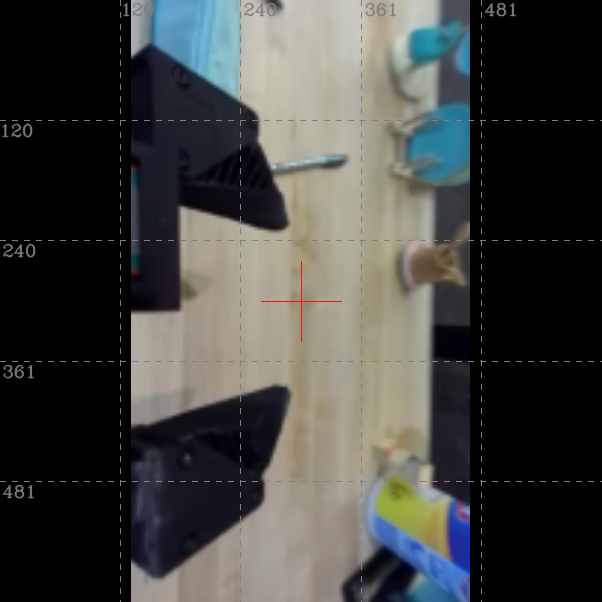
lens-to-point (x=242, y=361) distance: 419 millimeters
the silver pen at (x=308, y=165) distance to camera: 462 millimeters
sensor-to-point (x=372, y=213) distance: 544 millimeters
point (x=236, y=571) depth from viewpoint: 419 millimeters
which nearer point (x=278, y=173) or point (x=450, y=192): Point (x=278, y=173)
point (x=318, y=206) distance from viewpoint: 482 millimeters
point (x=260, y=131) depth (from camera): 428 millimeters
